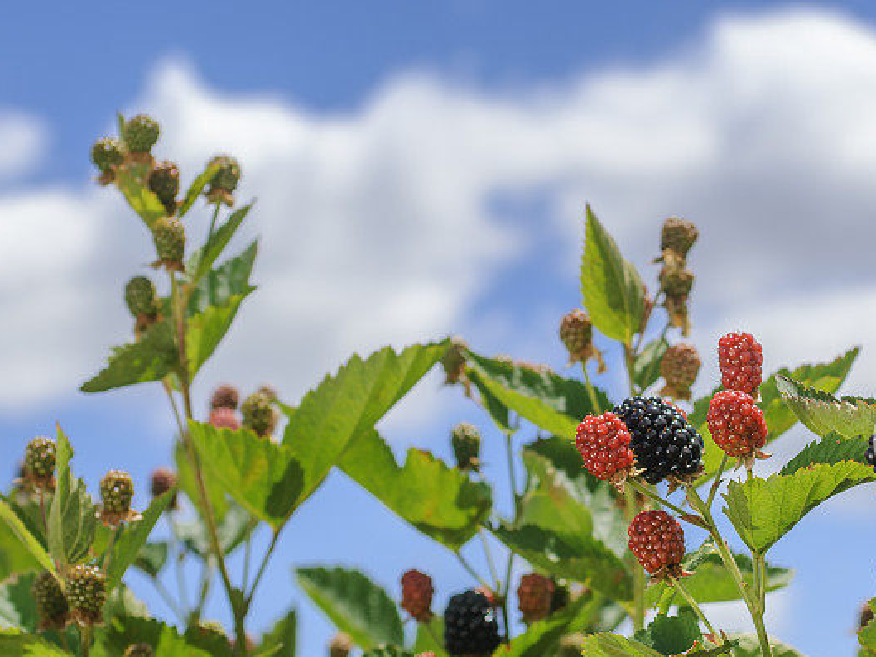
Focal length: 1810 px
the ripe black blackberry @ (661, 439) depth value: 0.45 m
